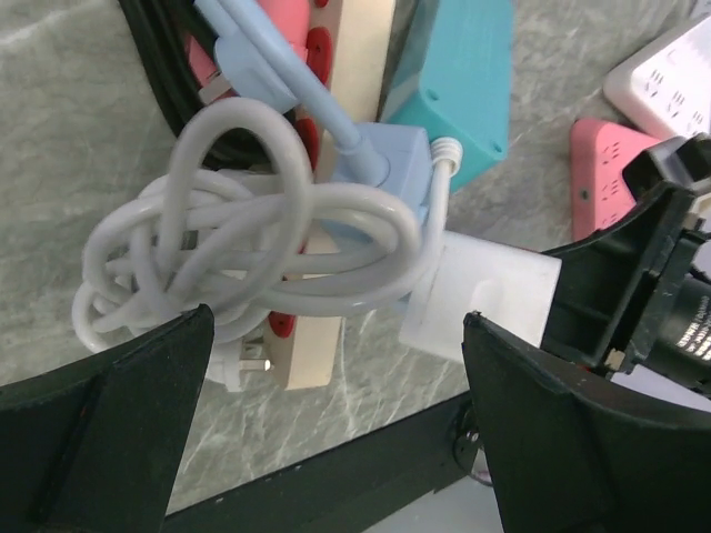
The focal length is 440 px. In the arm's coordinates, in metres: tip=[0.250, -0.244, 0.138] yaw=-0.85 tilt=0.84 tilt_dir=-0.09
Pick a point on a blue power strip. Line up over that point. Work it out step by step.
Blue power strip: pixel (450, 89)
Spot straight below the gripper: (331, 317)
Offset right in the image ≈ 0.088 m
Offset up in the image ≈ 0.078 m
Image right, in the arm's axes = (cos(yaw), sin(yaw)) = (cos(-0.85), sin(-0.85)) = (0.660, -0.751)
Image up, in the arm's axes = (-sin(yaw), cos(yaw)) = (0.751, 0.660)
Move = offset right · image right + offset up · image up = 0.088 · (0.660, -0.751) + 0.078 · (0.751, 0.660) = (0.117, -0.015) m
Goal = tip + move = (0.250, -0.244) + (0.117, -0.015) = (0.367, -0.259) m
Length of the move = √(0.117² + (-0.015)²) = 0.118 m
Lined up already (within 0.02 m)? 0.118 ≥ 0.02, so no
